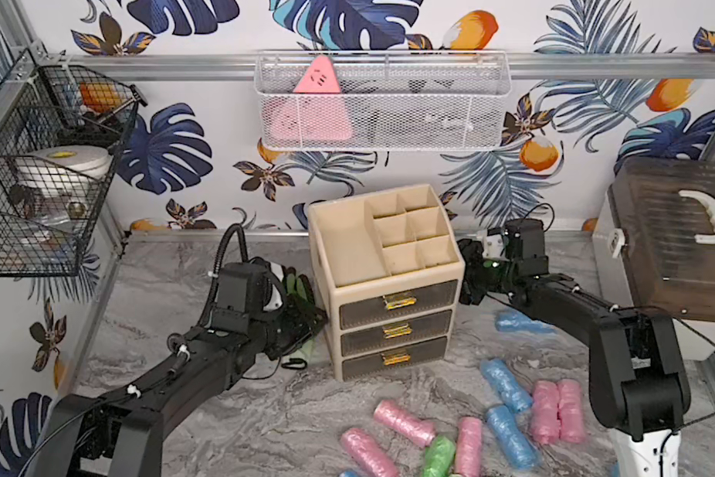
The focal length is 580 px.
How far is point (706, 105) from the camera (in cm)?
103.5
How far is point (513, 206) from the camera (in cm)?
124.9
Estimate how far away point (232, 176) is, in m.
1.179
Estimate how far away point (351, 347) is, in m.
0.920
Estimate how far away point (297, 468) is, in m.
0.919
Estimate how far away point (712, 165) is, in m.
1.078
